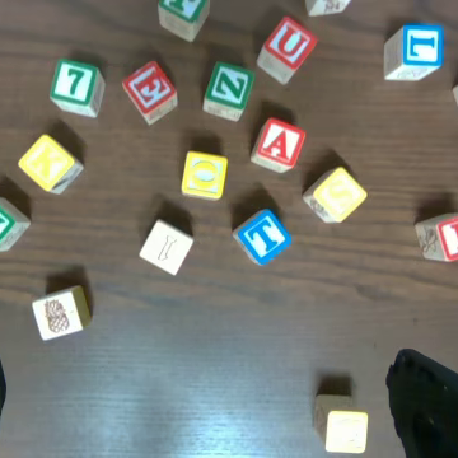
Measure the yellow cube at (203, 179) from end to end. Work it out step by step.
Physical span ≈ 3.2 cm
Endpoints: (201, 198), (208, 154)
Apparent span = √((208 - 201)² + (198 - 154)²) = 45 px
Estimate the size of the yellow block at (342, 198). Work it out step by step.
Physical span ≈ 3.1 cm
Endpoints: (325, 180), (354, 210)
Apparent span = √((354 - 325)² + (210 - 180)²) = 42 px
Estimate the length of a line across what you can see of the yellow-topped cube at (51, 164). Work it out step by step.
Physical span ≈ 3.2 cm
Endpoints: (35, 182), (65, 149)
Apparent span = √((65 - 35)² + (182 - 149)²) = 45 px
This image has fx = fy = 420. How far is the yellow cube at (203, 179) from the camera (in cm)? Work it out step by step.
Depth = focal length · physical span / apparent span = 420 · 3.2 / 45 = 29.9 cm
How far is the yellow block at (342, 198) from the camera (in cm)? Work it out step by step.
Depth = focal length · physical span / apparent span = 420 · 3.1 / 42 = 31.0 cm
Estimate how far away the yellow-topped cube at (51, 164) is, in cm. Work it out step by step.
Depth = focal length · physical span / apparent span = 420 · 3.2 / 45 = 29.9 cm
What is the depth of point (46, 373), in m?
0.327
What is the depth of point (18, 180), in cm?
32.6
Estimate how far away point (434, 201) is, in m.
0.334
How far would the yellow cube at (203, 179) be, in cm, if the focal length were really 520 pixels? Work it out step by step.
Depth = focal length · physical span / apparent span = 520 · 3.2 / 45 = 37.0 cm
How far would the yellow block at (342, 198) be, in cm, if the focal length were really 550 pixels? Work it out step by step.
Depth = focal length · physical span / apparent span = 550 · 3.1 / 42 = 40.6 cm
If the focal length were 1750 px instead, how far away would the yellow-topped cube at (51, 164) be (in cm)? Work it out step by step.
Depth = focal length · physical span / apparent span = 1750 · 3.2 / 45 = 124.4 cm
